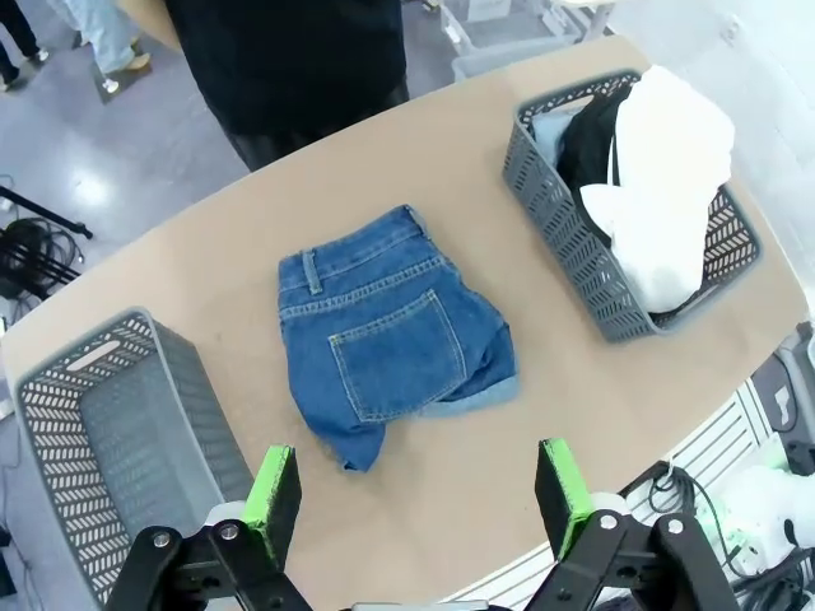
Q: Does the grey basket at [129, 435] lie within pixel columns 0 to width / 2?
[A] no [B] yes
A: B
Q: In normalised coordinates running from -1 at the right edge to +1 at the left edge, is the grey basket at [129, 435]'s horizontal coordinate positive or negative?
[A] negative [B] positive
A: B
